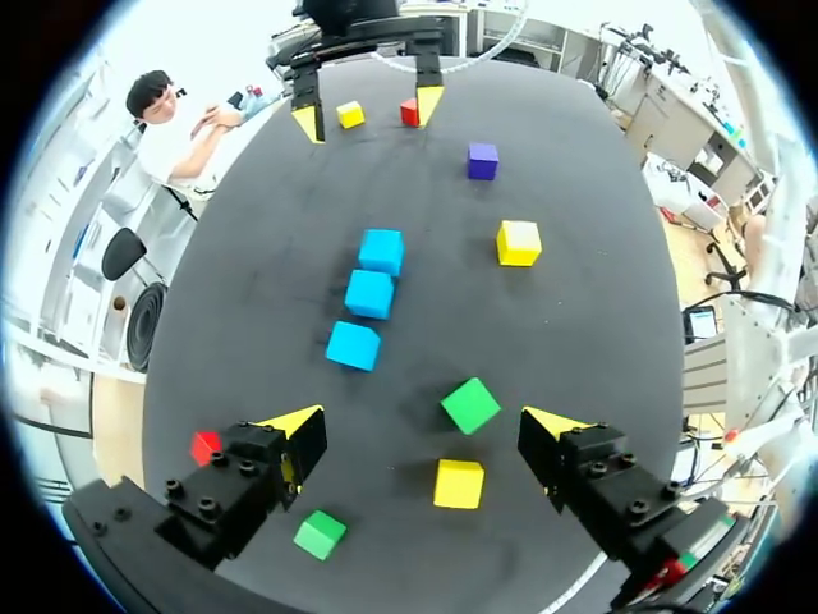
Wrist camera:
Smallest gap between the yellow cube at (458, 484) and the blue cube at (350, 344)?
9 cm.
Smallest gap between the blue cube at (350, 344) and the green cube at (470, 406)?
6 cm.
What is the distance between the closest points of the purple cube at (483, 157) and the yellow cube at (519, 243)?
8 cm.
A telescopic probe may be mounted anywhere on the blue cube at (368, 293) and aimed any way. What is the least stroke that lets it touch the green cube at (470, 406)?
8 cm.
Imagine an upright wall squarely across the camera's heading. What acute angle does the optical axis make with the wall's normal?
70°.
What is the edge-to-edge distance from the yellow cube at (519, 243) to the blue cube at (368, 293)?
10 cm.
